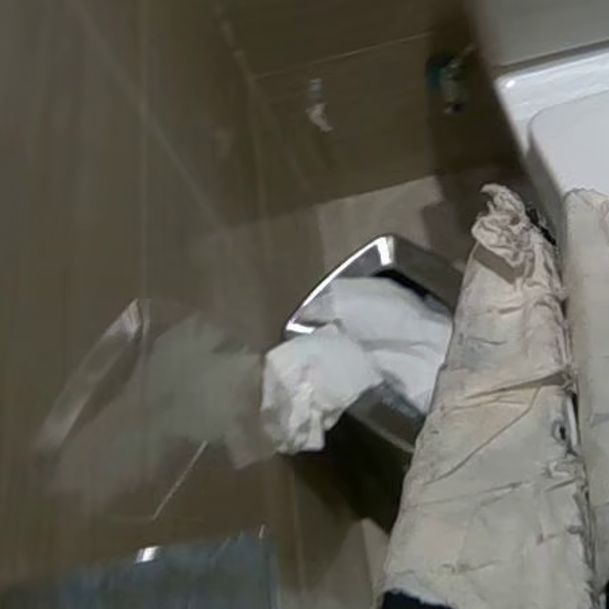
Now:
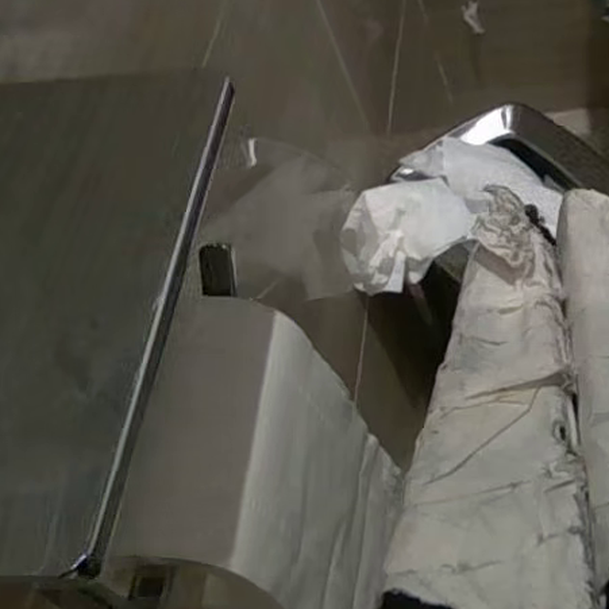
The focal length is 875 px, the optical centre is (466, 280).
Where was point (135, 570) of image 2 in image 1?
out of view
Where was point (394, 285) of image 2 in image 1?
[315, 441]
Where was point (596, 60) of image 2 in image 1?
[440, 134]
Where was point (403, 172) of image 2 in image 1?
[297, 322]
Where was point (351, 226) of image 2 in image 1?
[267, 399]
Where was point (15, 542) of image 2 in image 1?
out of view
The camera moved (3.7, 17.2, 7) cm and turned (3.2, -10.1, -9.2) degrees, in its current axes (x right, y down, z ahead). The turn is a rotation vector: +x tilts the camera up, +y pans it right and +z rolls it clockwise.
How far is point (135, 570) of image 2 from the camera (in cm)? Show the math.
Same point in image 1: out of view, so can't triangulate
Depth by eye ≈ 27.1 cm
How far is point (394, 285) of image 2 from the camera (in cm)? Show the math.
Same point in image 1: (315, 441)
Lens distortion: small
Corrected for the turn = (315, 441) rotated by (-3.2, 10.1, 9.2) degrees = (442, 475)
Shift in y = 475 - 285 = 190 px
Pixels from centre = 475 - 280 = 195 px
Depth = (focal length × move down - pixels from centre × move ahead) / shift = (875 × 17.2 - 195 × 7) / 190 = (15050 - 1365) / 190 = 13685 / 190 = 72.0 cm
